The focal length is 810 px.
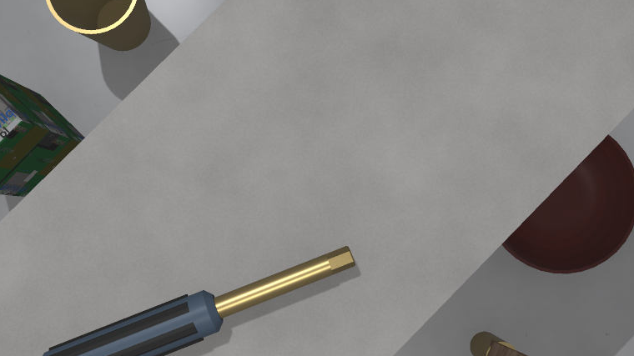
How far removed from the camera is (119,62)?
0.739 m

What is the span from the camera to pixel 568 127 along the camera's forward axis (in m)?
0.350

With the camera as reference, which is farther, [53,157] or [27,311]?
[53,157]

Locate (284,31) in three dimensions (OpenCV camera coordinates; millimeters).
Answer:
(-14, -63, 349)

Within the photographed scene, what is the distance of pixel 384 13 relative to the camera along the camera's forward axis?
35.1 centimetres

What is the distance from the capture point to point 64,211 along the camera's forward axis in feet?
1.125

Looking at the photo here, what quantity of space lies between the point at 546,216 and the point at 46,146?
43.6 centimetres

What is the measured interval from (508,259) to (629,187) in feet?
0.401

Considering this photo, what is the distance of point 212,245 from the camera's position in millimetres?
344

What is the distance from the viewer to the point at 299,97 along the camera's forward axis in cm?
34.8

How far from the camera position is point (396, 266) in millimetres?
345

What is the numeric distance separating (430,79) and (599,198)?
0.441m

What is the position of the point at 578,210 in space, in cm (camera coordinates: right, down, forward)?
(23.6, 2.9, 73.8)

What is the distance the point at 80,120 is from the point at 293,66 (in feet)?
1.436

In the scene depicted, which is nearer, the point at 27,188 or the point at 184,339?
the point at 184,339

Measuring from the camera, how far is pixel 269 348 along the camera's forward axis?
0.342 m
